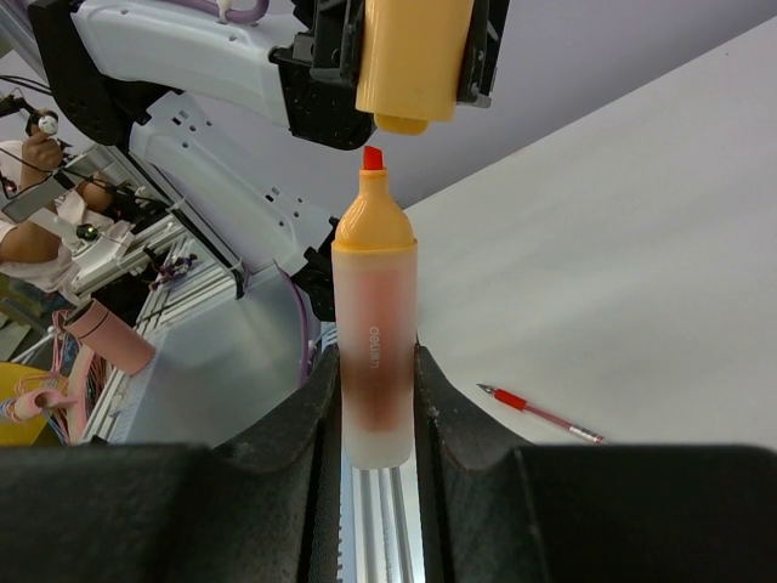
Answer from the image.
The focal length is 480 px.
Taking its longest dimension, the frosted orange highlighter pen at pixel (373, 248) measures about 4 inches.
To fit around the frosted orange highlighter pen at pixel (373, 248), the fingers should spread 1 inch.
The vector from the small red cap at pixel (373, 157) to the frosted orange highlighter pen at pixel (373, 248) has a length of 1 inch.
